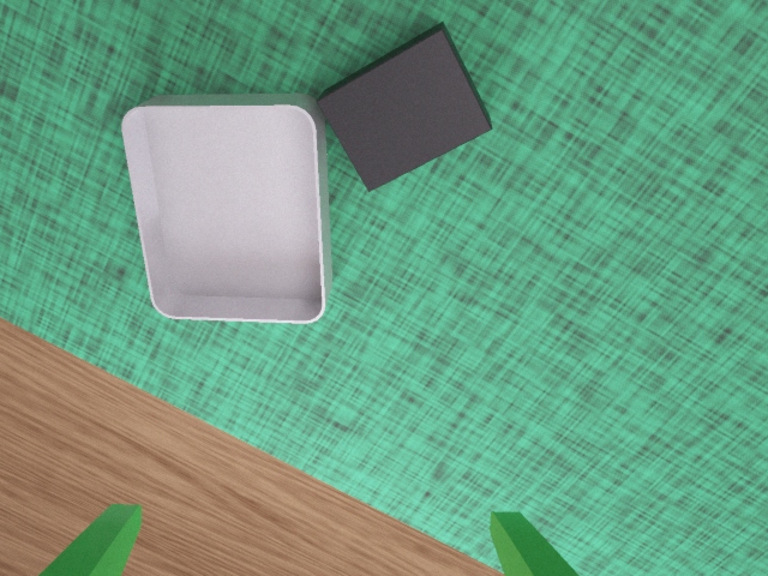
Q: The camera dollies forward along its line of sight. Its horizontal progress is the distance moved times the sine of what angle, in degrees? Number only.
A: 27
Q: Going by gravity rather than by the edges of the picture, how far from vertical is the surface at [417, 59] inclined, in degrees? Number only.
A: 90
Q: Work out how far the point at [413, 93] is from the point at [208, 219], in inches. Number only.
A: 7
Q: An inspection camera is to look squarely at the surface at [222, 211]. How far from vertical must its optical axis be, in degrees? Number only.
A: 0
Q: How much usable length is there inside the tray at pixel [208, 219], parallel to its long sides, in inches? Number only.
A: 6
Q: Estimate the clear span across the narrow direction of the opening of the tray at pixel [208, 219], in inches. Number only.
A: 5
